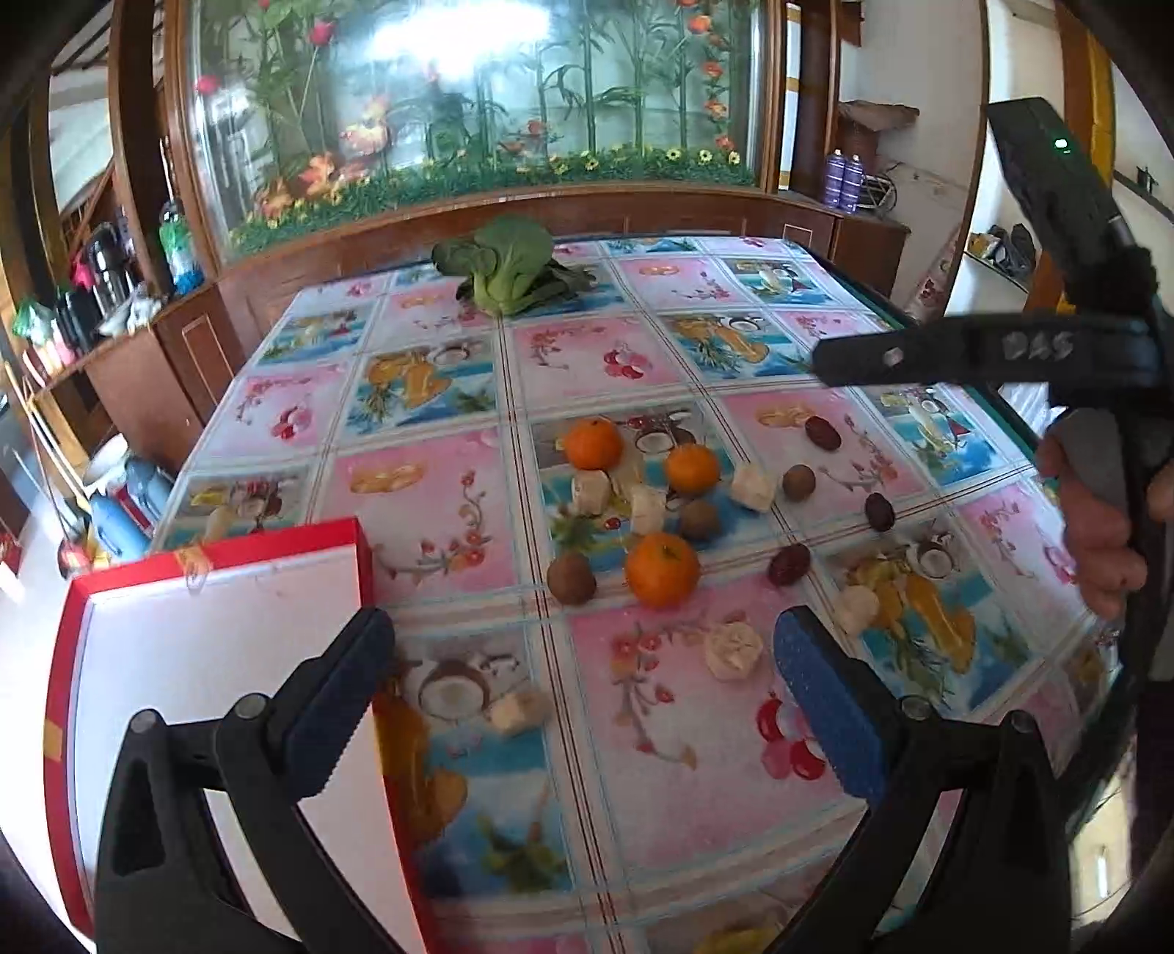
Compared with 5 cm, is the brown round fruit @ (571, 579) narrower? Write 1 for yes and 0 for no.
1
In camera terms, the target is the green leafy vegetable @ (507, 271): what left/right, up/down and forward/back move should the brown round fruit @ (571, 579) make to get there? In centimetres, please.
Left: 6.7 cm, up: 25.0 cm, forward: 19.3 cm.
